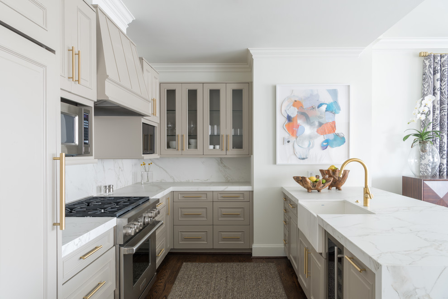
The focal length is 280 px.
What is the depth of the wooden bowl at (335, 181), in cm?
310.5
